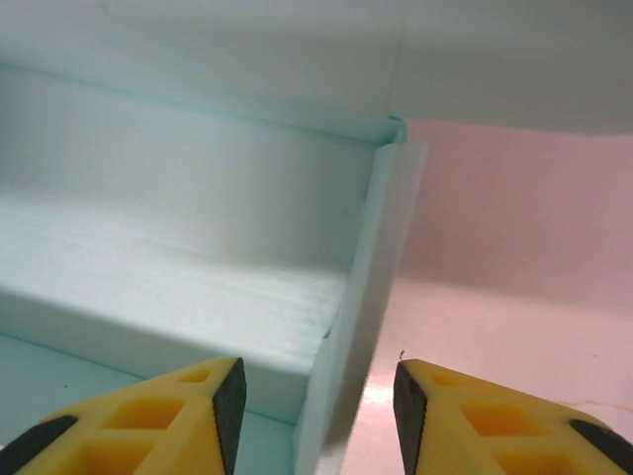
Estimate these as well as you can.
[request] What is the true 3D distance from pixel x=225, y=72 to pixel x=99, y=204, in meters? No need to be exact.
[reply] approximately 0.06 meters
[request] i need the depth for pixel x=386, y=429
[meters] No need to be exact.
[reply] approximately 0.13 meters
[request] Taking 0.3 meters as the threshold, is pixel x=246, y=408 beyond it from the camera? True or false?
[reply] false
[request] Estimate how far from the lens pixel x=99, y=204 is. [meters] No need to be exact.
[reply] approximately 0.13 meters
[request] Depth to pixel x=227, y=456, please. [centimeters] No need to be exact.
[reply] approximately 8 centimeters
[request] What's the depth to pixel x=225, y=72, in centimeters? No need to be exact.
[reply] approximately 11 centimeters
